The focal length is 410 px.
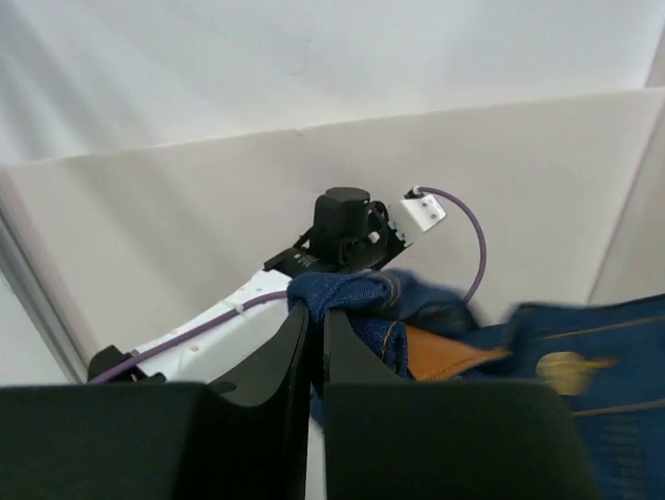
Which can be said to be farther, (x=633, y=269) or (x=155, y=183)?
(x=633, y=269)

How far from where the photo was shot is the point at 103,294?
0.681 metres

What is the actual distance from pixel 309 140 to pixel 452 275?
0.395 meters

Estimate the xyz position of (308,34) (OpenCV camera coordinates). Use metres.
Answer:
(-0.032, -0.290, 0.554)

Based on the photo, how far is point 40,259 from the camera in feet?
2.062

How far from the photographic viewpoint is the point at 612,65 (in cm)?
65.8

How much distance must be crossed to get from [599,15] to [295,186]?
525 mm

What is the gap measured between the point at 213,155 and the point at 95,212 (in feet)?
0.644

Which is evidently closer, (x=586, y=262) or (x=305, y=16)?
(x=305, y=16)

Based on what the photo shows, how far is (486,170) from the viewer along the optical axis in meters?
0.685

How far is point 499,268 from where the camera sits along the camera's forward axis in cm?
81.8

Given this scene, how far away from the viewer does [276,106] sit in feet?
1.956

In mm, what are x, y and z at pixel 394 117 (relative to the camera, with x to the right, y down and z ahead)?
(93, -197, 613)

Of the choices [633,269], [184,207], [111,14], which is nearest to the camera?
[111,14]

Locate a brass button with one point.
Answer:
[563,368]

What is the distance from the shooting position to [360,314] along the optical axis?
5.39 inches

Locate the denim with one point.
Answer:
(437,312)

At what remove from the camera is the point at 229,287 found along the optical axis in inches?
28.20

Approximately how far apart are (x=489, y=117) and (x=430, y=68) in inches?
4.68
